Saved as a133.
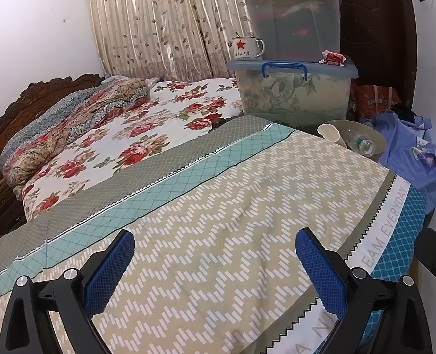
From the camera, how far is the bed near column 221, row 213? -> 324 millimetres
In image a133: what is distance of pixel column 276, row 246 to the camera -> 257 millimetres
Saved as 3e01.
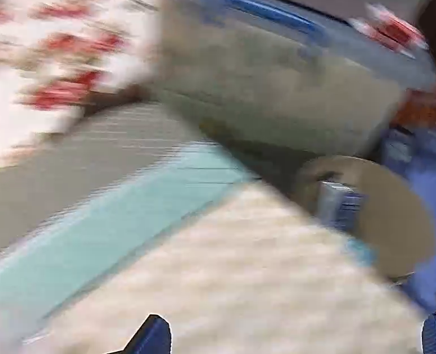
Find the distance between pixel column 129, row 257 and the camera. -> 314 millimetres
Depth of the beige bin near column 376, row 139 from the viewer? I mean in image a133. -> 466 millimetres
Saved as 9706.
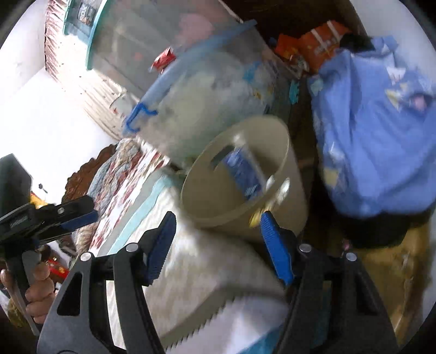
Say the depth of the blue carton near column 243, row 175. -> 330 millimetres
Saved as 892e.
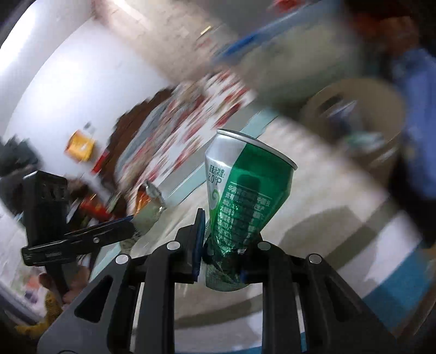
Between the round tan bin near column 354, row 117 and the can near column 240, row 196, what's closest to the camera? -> the can
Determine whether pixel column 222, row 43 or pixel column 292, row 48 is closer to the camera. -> pixel column 292, row 48
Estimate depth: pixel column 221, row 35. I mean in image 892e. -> 393 millimetres
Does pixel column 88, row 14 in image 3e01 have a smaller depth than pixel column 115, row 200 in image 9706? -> yes
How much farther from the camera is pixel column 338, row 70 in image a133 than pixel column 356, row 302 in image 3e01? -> 162 millimetres
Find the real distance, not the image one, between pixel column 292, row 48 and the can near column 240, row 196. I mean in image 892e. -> 391 millimetres
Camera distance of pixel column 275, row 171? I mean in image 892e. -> 73 millimetres
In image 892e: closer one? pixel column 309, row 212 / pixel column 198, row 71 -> pixel column 309, row 212
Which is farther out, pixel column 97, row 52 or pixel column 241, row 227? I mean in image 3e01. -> pixel column 97, row 52
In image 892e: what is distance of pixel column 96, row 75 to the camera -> 1687 millimetres
